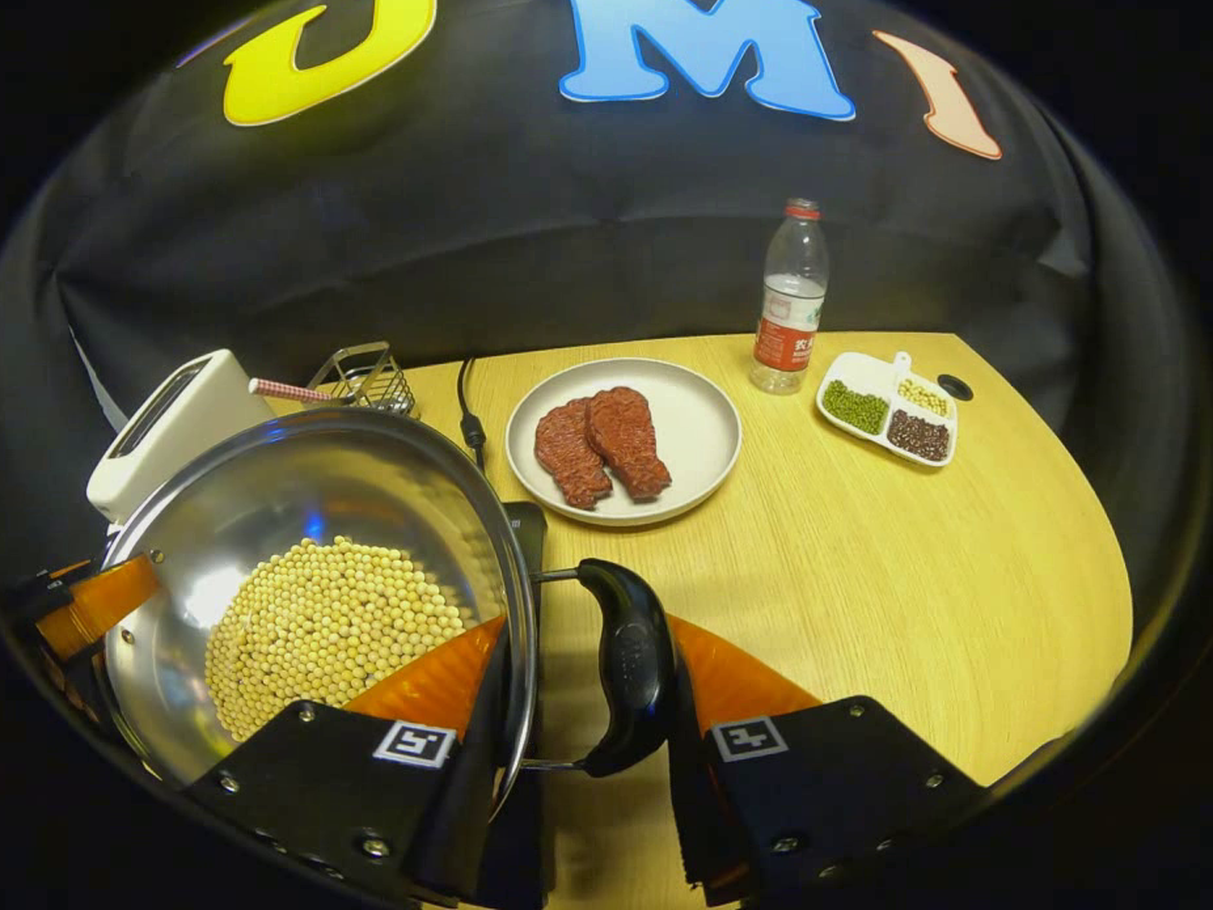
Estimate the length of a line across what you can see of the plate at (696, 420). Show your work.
True span: about 20.9 cm
Edge pixels: (506, 441), (740, 441)
Apparent span = 740 - 506 = 234 px
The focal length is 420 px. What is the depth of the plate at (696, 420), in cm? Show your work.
Distance = focal length * true span / apparent span = 420 * 20.9 / 234 = 37.5 cm
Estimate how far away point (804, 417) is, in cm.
38.3
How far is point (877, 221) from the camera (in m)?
0.354
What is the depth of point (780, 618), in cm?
24.3
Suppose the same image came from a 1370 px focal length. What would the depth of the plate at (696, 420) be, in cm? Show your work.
Distance = focal length * true span / apparent span = 1370 * 20.9 / 234 = 122.4 cm
